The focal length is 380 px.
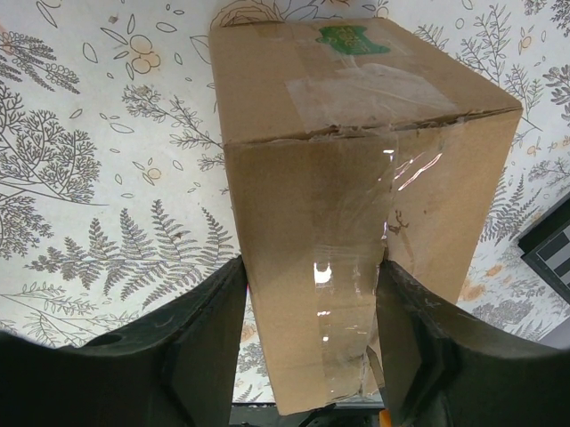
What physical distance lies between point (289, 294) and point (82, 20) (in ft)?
0.49

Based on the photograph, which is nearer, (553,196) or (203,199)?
(203,199)

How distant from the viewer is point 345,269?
0.449 feet

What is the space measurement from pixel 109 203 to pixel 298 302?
14.8cm

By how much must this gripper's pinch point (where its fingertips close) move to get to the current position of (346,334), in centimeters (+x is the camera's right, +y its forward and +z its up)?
(1.4, 1.6, -3.3)

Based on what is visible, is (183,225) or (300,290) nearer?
(300,290)

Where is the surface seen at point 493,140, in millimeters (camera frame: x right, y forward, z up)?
(67, 117, 23)

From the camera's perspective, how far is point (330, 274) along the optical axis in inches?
5.38

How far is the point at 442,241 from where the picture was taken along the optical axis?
0.466 ft

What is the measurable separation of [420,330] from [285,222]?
0.05 m

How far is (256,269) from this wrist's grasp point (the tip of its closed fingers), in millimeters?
29

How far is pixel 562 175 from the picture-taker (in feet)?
1.17

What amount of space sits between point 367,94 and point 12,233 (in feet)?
0.71

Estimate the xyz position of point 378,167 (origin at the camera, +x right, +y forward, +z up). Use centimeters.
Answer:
(2.8, 11.2, 1.4)

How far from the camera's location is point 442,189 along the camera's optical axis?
4.90 inches

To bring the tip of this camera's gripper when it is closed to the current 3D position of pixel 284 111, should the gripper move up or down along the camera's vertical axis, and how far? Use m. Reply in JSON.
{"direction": "up", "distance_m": 0.050}

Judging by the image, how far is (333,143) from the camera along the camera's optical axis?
10.3 cm

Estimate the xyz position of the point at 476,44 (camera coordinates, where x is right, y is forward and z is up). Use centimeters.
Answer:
(12.4, 23.7, 11.0)

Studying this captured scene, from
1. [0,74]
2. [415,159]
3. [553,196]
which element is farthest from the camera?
[553,196]

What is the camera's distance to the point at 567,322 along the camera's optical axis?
0.64 meters

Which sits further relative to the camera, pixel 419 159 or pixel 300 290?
pixel 300 290

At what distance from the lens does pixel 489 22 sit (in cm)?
23.0

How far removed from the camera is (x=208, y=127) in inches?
8.81

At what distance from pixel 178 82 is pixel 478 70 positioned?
195 millimetres

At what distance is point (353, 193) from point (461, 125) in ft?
0.12

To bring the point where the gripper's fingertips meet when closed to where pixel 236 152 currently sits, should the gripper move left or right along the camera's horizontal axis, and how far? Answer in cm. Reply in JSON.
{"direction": "left", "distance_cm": 2.4}

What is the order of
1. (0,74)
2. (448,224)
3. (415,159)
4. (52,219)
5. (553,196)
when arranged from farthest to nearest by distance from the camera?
(553,196), (52,219), (0,74), (448,224), (415,159)
